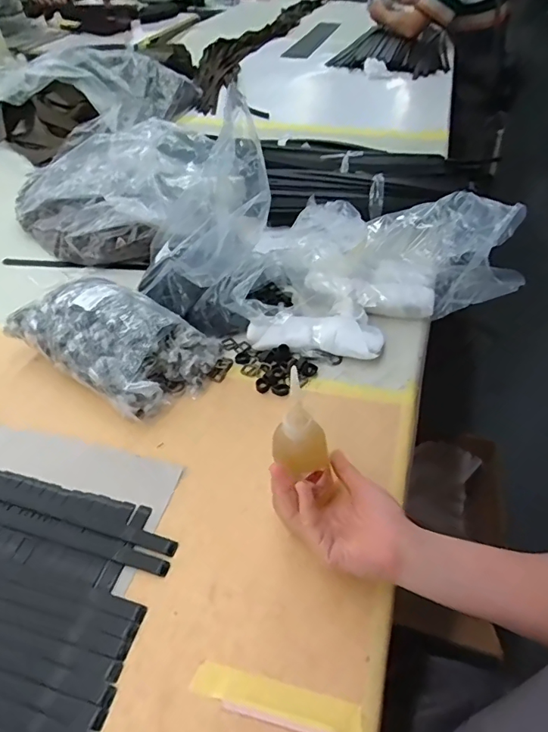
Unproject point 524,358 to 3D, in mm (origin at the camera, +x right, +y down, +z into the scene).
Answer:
(564, -16, 1059)

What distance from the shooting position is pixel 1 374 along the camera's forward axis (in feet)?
2.15

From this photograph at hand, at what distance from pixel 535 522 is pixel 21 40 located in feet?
9.50

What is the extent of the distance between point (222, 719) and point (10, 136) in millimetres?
1471

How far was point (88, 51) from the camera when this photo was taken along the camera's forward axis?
1.42m

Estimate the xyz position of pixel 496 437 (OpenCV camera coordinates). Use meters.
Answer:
(0.547, 0.176, 1.159)

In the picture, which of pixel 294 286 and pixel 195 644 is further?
pixel 294 286

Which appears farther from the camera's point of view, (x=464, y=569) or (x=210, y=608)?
(x=210, y=608)

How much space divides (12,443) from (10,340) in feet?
0.57

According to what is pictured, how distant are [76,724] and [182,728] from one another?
0.09 meters

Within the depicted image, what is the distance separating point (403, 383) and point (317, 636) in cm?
33.6

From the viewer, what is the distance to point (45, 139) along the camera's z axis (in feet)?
4.18

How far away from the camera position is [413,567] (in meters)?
0.39

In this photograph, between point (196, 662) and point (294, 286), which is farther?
point (294, 286)

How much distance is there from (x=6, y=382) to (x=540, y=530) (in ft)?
4.31

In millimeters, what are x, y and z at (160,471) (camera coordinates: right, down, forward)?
(-129, 120, 537)

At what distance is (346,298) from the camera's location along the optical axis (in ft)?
2.23

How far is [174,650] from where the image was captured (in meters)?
0.41

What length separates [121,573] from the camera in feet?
1.50

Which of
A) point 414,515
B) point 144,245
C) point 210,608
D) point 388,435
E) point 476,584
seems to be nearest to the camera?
point 476,584

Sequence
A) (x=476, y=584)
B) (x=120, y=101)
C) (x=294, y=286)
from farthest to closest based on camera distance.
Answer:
1. (x=120, y=101)
2. (x=294, y=286)
3. (x=476, y=584)

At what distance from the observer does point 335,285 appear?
722 millimetres

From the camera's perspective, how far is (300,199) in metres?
0.89
